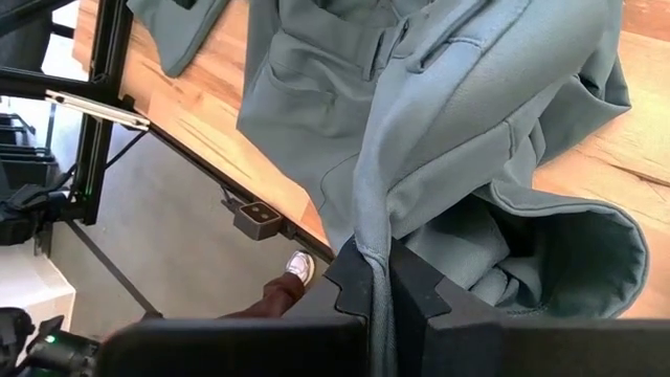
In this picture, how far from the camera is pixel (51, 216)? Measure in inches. 25.6 in.
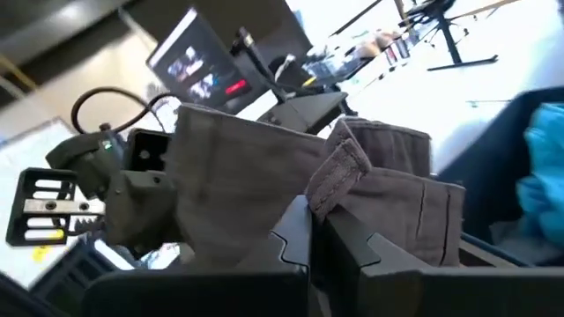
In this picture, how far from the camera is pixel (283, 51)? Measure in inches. 136.1 in.
